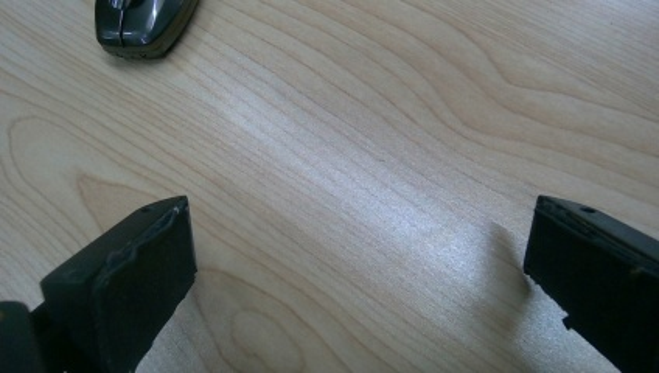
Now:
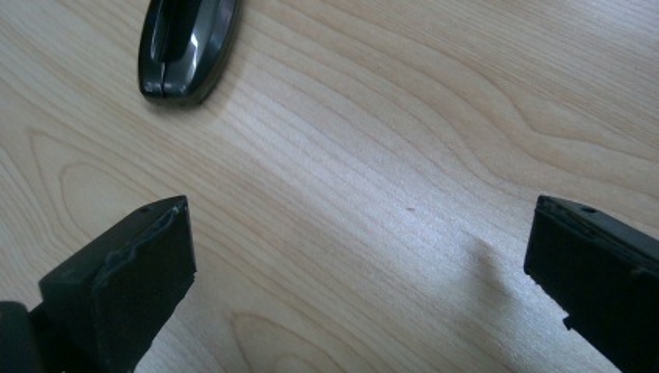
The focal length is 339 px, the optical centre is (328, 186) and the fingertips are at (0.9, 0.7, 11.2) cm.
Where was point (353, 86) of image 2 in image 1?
[324, 39]
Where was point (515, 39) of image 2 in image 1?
out of view
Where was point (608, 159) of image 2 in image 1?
[582, 111]
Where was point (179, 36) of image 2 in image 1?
out of view
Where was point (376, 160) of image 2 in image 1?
[350, 114]
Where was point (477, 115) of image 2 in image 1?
[451, 68]
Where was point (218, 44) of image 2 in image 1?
out of view
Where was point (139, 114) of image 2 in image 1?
[97, 67]
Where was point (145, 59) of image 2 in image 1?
[102, 6]
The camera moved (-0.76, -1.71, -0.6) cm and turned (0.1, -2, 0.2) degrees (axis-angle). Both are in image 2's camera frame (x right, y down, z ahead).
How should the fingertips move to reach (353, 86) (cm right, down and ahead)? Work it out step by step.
Same point in image 1: (324, 39)
Lens distortion: small
With the camera's turn undone = (324, 39) rotated by (-0.1, 2, -0.2) degrees = (335, 40)
Disparity in y = 40 - 86 = -46 px
Pixels from centre = 40 - 186 = -146 px
Depth = (focal length * move down - pixels from centre * move ahead) / disparity = (339 * (-1.71) - (-146) * (-0.6)) / (-46) = (-579.69 - 87.6) / (-46) = -667.29 / (-46) = 14.5 cm
Right of the camera = (x - centre x) * depth / focal length = (353 - 328) * 14.5 / 339 = 1.1 cm
Down from the camera = (y - centre y) * depth / focal length = (86 - 186) * 14.5 / 339 = -4.3 cm
Offset = (right, down, depth) - fingertips = (1.1, -4.3, 14.5) - (0.9, 0.7, 11.2) = (0.2, -5.0, 3.3) cm
Is that point where the fingertips would close? no
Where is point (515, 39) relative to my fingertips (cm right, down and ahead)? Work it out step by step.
Same point in image 1: out of view, so can't triangulate
Depth ~ 14.4 cm
Right of the camera = (x - centre x) * depth / focal length = (515 - 328) * 14.4 / 339 = 7.9 cm
Down from the camera = (y - centre y) * depth / focal length = (39 - 186) * 14.4 / 339 = -6.2 cm
Offset = (right, down, depth) - fingertips = (7.9, -6.2, 14.4) - (0.9, 0.7, 11.2) = (7.0, -6.9, 3.2) cm
Is that point where the fingertips would close? no
